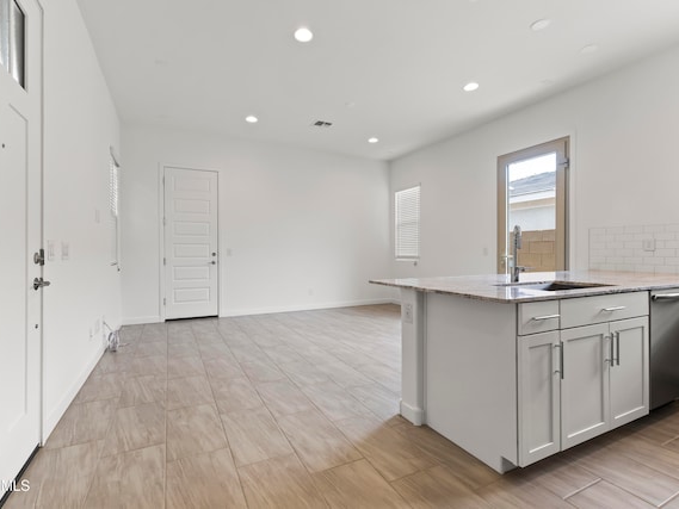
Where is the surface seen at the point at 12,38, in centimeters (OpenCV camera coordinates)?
(-167, -110, 169)

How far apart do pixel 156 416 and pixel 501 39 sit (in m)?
4.05

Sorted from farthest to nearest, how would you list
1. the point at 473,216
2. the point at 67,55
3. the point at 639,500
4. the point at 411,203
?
1. the point at 411,203
2. the point at 473,216
3. the point at 67,55
4. the point at 639,500

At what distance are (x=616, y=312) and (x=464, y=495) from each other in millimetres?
1354

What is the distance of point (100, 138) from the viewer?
3.50 meters

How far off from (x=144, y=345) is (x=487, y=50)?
4761mm

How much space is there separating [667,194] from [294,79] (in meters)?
3.77

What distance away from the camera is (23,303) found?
166 centimetres

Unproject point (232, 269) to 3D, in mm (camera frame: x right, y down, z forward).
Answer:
(-1812, 261, 5694)

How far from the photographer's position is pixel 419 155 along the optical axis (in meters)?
6.35

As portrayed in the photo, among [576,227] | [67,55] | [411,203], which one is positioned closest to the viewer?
[67,55]

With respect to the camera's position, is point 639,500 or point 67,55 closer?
point 639,500

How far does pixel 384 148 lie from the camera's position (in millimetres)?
6306

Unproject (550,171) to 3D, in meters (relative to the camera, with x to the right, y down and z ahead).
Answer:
(2.52, -1.00, 4.23)

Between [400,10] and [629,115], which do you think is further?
[629,115]

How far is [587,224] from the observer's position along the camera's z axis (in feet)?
12.6

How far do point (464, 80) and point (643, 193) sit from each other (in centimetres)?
207

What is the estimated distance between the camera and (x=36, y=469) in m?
1.68

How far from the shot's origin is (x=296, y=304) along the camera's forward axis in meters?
6.26

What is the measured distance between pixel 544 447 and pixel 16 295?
2658 millimetres

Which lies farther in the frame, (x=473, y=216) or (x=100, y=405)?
(x=473, y=216)

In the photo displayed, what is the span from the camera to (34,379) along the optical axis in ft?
5.84

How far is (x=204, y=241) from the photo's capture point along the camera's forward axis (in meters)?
5.49
